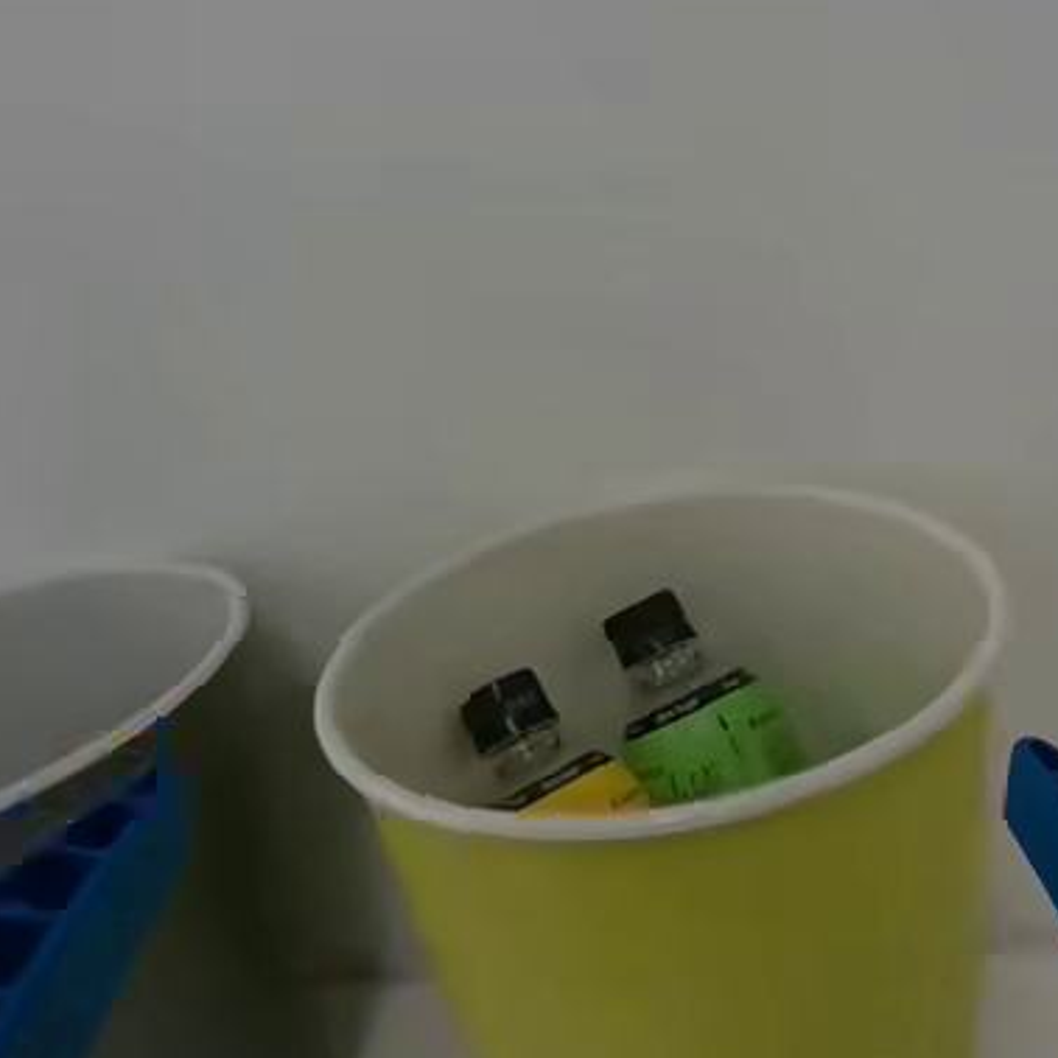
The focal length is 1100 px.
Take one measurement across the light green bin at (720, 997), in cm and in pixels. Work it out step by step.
Real size ≈ 16.7 cm
Edge pixels: (415, 923), (986, 923)
Size in the image = 986 - 415 = 571 px
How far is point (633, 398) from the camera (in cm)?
41.7
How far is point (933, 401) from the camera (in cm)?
40.4
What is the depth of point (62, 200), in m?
0.414
